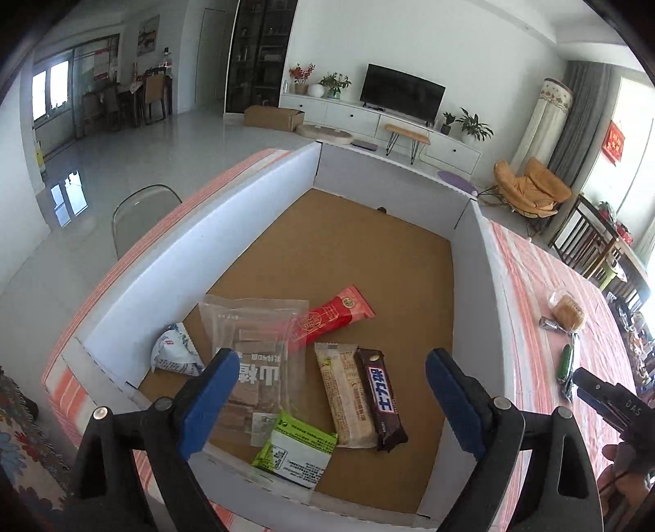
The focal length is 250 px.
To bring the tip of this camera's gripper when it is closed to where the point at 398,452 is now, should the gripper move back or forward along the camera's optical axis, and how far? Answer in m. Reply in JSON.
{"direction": "forward", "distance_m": 0.046}

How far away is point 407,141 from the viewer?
2345mm

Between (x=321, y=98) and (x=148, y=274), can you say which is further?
(x=321, y=98)

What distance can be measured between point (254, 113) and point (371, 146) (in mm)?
1374

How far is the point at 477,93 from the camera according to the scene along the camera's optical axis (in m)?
1.845

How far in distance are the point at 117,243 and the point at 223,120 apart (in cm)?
299.5

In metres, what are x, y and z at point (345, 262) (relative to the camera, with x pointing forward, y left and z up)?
(0.326, -0.020, 0.024)

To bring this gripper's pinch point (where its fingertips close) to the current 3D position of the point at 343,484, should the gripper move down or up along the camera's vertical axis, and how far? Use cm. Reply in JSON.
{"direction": "down", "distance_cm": 12.7}

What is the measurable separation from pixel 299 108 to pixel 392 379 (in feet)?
10.069

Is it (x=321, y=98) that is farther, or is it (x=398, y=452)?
(x=321, y=98)

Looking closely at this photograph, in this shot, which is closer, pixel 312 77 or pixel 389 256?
pixel 389 256

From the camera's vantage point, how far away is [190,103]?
282.8cm

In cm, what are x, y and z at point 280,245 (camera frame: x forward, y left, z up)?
(32.5, 6.6, 4.7)

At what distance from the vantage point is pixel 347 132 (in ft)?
8.135

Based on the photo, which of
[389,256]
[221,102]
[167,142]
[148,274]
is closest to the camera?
[148,274]

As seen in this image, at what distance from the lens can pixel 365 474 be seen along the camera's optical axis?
0.160 metres

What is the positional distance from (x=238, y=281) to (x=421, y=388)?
0.231 m

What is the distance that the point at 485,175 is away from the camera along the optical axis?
239.5 cm

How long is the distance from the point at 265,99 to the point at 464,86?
2.350m

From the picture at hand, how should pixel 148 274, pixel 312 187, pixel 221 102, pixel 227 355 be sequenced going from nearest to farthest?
pixel 227 355
pixel 148 274
pixel 312 187
pixel 221 102

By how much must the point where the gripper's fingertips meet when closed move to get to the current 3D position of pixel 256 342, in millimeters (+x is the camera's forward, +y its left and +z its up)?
(70, 62, -16)

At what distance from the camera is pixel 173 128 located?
2.360m

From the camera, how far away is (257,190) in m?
0.292

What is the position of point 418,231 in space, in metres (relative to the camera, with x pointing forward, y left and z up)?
(0.416, -0.153, 0.088)

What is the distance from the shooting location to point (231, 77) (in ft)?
7.401

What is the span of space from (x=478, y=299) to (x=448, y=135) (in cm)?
287.9

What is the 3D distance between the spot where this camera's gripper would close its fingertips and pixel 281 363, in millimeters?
84
